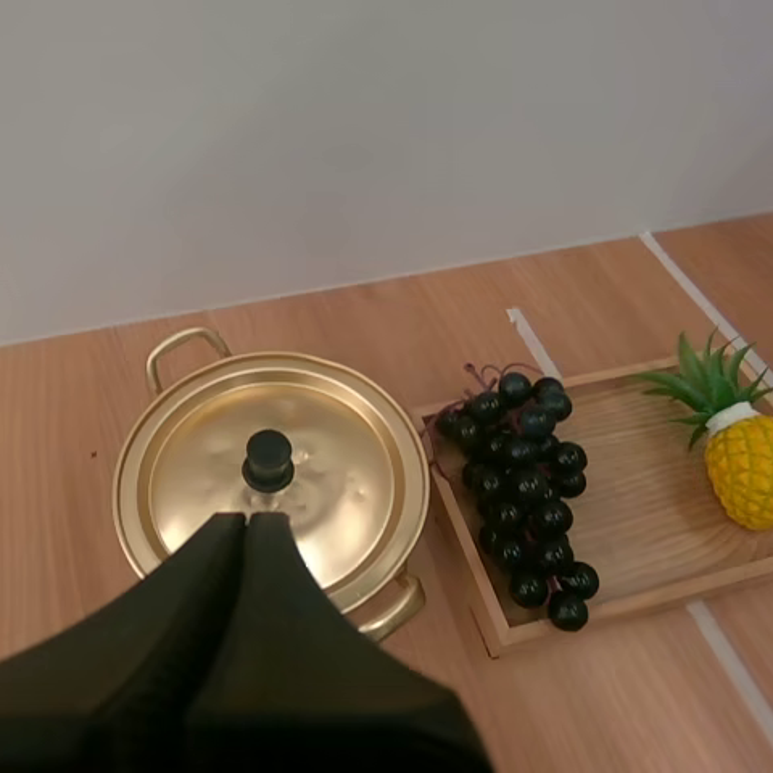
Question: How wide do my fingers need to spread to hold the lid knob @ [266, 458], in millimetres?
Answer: approx. 24 millimetres

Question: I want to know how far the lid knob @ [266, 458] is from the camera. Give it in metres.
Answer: approx. 0.316 metres

